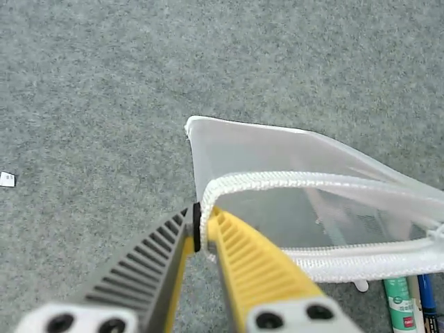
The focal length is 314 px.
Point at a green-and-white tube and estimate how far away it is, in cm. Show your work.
Location: (399, 306)
Edge pixels: (389, 307), (413, 303)
Apparent size = √((413 − 389)² + (307 − 303)²) = 24 px
Actual size ≈ 2.2 cm
Distance from the camera = focal length × actual size / apparent size = 314 × 2.2 / 24 = 28.8 cm
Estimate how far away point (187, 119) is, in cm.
32.1
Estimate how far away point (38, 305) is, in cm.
28.1
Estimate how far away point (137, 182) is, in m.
0.306
